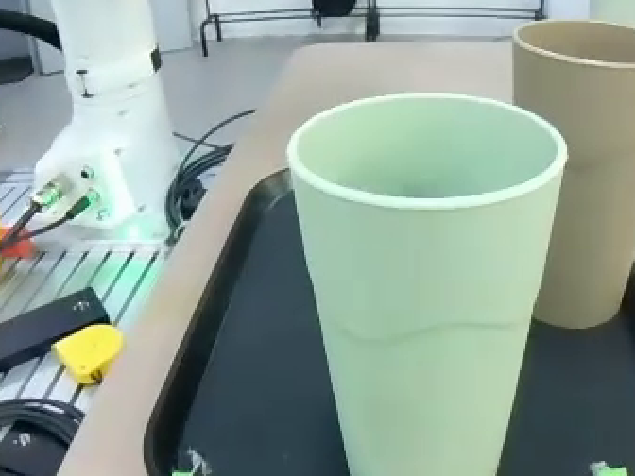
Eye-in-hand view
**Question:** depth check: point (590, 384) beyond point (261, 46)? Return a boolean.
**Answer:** false

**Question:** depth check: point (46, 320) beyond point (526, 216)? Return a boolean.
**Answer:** true

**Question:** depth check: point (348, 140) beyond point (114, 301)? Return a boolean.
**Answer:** false

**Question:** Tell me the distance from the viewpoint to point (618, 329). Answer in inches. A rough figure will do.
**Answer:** 14 inches

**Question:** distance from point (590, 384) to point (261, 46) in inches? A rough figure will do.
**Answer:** 156 inches

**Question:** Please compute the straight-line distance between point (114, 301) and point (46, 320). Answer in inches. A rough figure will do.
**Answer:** 3 inches

